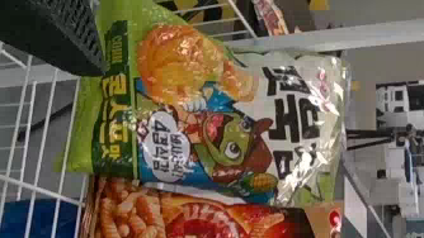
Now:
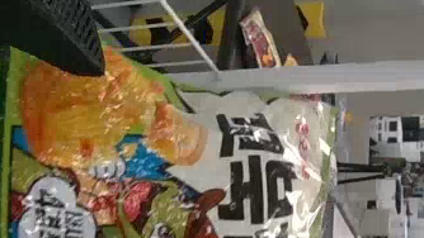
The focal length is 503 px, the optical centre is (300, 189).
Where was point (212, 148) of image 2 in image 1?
[262, 90]
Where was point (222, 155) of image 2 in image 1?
[269, 94]
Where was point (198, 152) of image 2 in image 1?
[253, 93]
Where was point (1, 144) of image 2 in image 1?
[129, 91]
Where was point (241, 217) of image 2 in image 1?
[284, 137]
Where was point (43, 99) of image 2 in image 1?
[151, 59]
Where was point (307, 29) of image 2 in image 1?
[311, 3]
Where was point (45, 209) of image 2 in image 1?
[158, 132]
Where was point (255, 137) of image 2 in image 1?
[290, 82]
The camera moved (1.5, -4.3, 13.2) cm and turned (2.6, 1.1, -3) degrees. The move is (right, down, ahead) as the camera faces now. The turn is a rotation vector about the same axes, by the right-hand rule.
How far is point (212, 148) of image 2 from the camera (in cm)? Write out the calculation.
Same point in image 1: (262, 90)
Lens distortion: small
Corrected for the turn = (262, 90) rotated by (-2.6, -1.1, 3) degrees = (257, 111)
Parallax in x = 257 − 212 = 45 px
Pixels from centre = 257 − 300 = -43 px
Depth = (focal length × move right − pixels from centre × move ahead) / parallax = (503 × 1.5 − (-43) × 13.2) / 45 = (754.5 − (-567.6)) / 45 = 1322.1 / 45 = 29.4 cm
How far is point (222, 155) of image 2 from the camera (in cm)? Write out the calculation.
Same point in image 1: (269, 94)
Lens distortion: small
Corrected for the turn = (269, 94) rotated by (-2.6, -1.1, 3) degrees = (264, 116)
Parallax in x = 264 − 222 = 42 px
Pixels from centre = 264 − 300 = -36 px
Depth = (focal length × move right − pixels from centre × move ahead) / parallax = (503 × 1.5 − (-36) × 13.2) / 42 = (754.5 − (-475.2)) / 42 = 1229.7 / 42 = 29.3 cm
